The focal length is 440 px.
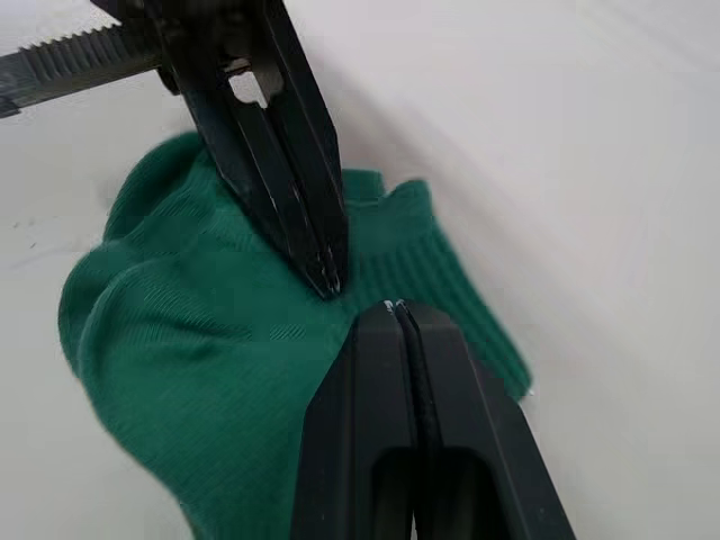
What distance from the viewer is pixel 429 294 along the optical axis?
118 mm

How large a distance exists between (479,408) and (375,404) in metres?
0.015

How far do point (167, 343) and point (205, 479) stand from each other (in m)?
0.033

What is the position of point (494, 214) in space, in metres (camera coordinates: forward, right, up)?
(0.168, 0.051, 0.020)

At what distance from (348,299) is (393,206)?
0.119 ft

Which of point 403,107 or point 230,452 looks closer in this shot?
point 230,452

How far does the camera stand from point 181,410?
0.285 ft

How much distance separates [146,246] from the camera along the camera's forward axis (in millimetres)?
123

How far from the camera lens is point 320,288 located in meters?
0.115

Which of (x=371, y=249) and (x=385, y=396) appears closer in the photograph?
(x=385, y=396)

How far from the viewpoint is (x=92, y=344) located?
94mm

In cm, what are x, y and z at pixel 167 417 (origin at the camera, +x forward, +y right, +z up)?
(8.5, -3.8, -2.9)

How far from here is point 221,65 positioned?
0.122 m

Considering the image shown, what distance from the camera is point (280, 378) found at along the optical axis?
9.7 cm

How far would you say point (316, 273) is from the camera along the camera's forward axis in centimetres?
11.5

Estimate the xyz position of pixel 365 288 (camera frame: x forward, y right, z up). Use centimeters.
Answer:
(11.9, 0.1, -0.6)

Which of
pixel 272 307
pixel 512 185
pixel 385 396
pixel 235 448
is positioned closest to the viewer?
pixel 385 396

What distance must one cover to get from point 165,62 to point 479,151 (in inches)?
5.01

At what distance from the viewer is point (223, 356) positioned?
100mm

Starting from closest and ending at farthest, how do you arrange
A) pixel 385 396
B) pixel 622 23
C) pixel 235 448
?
pixel 385 396 < pixel 235 448 < pixel 622 23

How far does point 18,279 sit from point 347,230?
9.8 centimetres

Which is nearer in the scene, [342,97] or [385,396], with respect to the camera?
[385,396]

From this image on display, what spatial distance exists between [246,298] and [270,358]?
0.065ft
